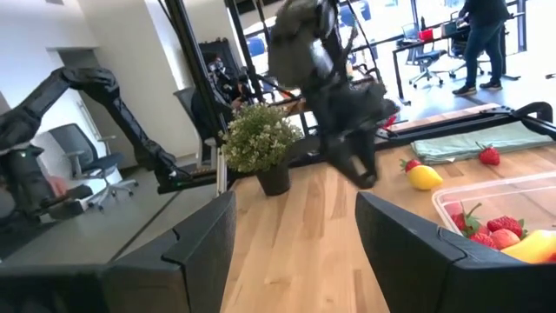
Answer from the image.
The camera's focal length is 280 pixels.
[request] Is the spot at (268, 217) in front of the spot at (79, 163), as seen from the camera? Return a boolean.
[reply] True
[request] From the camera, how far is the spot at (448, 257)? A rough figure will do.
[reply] 60 mm.
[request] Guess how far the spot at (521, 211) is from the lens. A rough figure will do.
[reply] 379 mm.
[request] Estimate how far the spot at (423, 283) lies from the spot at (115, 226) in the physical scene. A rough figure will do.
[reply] 3565 mm.
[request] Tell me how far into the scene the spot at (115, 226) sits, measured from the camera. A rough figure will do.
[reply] 3052 mm.
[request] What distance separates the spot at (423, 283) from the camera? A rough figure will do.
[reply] 68 mm.
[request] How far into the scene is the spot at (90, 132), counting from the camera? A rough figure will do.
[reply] 3954 mm.
